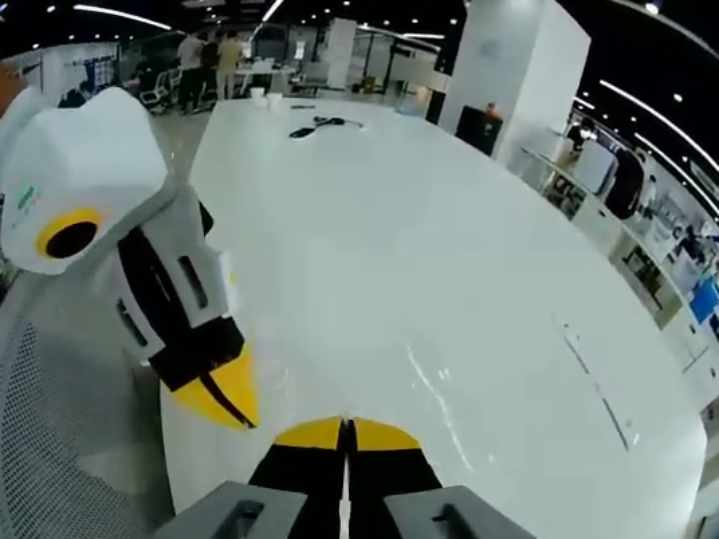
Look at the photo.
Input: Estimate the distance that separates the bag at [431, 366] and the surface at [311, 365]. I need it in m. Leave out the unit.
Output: 0.135
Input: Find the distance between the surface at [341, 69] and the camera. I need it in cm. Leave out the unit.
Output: 513.9
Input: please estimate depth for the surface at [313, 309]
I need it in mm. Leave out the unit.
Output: 329
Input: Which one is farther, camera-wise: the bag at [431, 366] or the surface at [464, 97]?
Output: surface at [464, 97]
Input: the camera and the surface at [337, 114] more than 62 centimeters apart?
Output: Yes.
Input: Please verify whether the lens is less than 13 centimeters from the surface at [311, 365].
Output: No.
